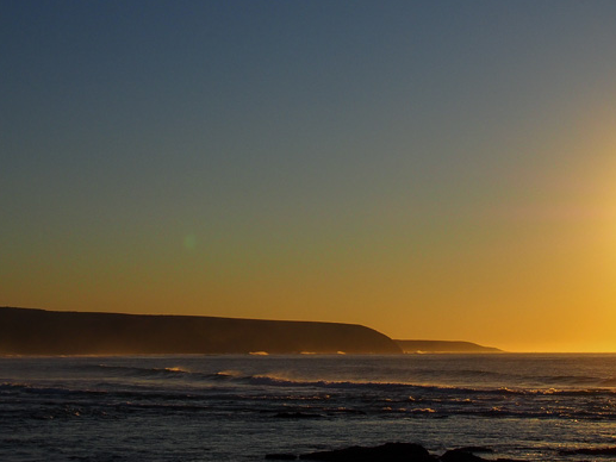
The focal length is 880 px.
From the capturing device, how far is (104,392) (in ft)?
193

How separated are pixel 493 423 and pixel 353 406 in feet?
42.7

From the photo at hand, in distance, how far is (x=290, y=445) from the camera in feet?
96.1

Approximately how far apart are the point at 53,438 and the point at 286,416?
46.2 feet

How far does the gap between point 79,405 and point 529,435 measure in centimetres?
2361

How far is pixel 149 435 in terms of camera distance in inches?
1254

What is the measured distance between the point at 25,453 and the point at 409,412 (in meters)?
23.9

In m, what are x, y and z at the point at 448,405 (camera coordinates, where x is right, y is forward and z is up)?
(8.29, 51.35, -10.31)

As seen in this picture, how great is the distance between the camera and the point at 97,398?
52.4 meters

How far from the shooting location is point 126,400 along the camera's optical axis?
50.8 metres

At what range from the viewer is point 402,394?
6270 cm

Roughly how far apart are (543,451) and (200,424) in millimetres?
15029

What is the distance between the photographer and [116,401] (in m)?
49.4

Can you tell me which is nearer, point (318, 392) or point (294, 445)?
point (294, 445)

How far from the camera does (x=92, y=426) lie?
34.4 meters

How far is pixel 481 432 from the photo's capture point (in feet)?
114

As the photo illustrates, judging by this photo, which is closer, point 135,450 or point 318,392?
point 135,450

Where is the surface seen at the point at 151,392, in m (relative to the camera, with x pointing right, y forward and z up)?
(-10.37, 60.26, -10.87)

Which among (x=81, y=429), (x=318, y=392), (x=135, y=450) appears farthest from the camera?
(x=318, y=392)

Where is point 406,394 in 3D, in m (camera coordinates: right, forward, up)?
(7.07, 62.39, -11.71)

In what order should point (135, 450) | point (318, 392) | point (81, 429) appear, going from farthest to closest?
point (318, 392), point (81, 429), point (135, 450)

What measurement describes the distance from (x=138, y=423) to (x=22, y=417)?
17.7 ft

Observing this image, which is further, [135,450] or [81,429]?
[81,429]
